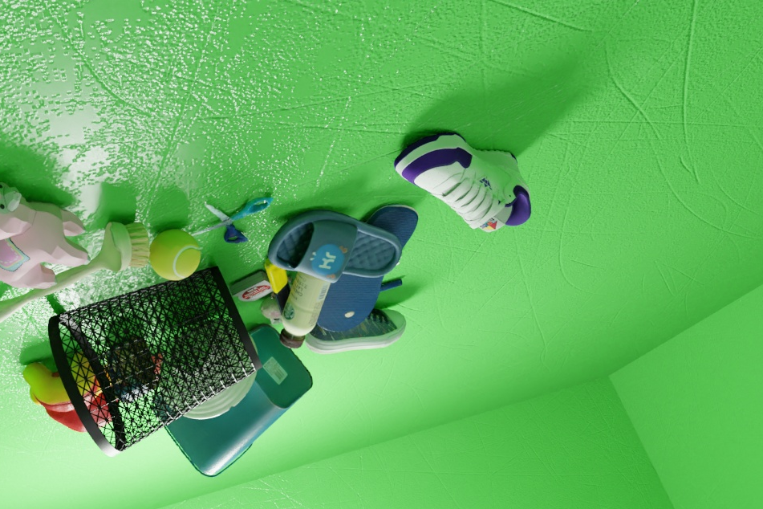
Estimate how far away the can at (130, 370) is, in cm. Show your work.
Edges: (133, 339), (133, 401)
Real size across the view ≈ 10.3 cm
Apparent size = 401 - 339 = 62 px
Focal length ≈ 740 px
Depth = focal length × real size / apparent size = 740 × 10.3 / 62 = 122.9 cm
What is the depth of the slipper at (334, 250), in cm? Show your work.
Edges: (278, 230), (397, 263)
Real size across the view ≈ 17.7 cm
Apparent size = √((397 - 278)² + (263 - 230)²) = 123 px
Depth = focal length × real size / apparent size = 740 × 17.7 / 123 = 106.5 cm
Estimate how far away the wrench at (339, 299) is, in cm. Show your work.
Edges: (271, 278), (399, 285)
Real size across the view ≈ 22.8 cm
Apparent size = √((399 - 271)² + (285 - 278)²) = 128 px
Depth = focal length × real size / apparent size = 740 × 22.8 / 128 = 131.8 cm
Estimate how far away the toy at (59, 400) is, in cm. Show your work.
Edges: (75, 353), (103, 424)
Real size across the view ≈ 13.2 cm
Apparent size = √((103 - 75)² + (424 - 353)²) = 76 px
Depth = focal length × real size / apparent size = 740 × 13.2 / 76 = 128.5 cm
